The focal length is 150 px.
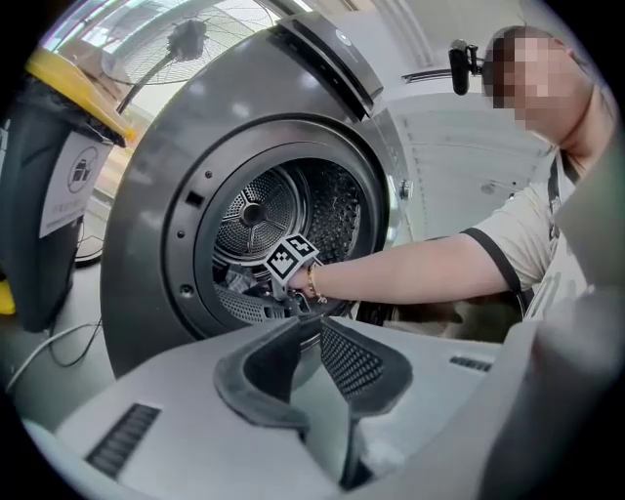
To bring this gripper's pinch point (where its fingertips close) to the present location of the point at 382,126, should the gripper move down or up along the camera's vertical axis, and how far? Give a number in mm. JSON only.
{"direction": "up", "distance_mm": 315}

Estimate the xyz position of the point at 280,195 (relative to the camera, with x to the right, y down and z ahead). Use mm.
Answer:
(-141, -242, 668)

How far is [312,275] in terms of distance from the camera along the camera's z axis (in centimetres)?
29.2

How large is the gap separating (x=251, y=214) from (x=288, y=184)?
22.1cm

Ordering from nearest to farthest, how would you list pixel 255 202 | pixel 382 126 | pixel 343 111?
pixel 343 111, pixel 382 126, pixel 255 202

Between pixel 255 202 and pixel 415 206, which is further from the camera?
pixel 415 206

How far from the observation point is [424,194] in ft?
8.718

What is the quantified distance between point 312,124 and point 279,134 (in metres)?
0.058

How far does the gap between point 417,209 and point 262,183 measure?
372.4 cm

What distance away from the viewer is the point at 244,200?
588 millimetres

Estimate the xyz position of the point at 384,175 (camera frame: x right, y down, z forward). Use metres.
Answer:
(0.165, -0.161, 0.292)

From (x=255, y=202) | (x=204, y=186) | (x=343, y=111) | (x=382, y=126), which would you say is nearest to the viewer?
(x=204, y=186)

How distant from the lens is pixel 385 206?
1.157 ft

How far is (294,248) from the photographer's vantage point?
27.9 cm

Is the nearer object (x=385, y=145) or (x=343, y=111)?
(x=343, y=111)

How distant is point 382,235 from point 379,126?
281 millimetres

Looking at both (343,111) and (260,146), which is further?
(343,111)

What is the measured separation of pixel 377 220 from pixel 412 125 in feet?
7.728

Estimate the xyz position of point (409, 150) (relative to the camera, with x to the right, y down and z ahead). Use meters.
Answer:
(1.567, -1.522, 1.829)

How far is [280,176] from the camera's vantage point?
625 mm

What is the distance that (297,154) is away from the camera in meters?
0.179

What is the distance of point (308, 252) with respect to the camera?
29.2cm

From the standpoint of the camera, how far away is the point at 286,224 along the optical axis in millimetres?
741

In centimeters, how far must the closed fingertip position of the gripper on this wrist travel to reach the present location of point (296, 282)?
19.1

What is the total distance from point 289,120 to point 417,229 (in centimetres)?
474.0

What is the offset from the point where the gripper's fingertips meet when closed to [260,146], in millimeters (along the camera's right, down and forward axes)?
(-67, -170, 38)

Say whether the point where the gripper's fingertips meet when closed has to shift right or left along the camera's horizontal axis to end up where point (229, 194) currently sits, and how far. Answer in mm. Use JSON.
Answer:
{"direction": "left", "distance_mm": 99}
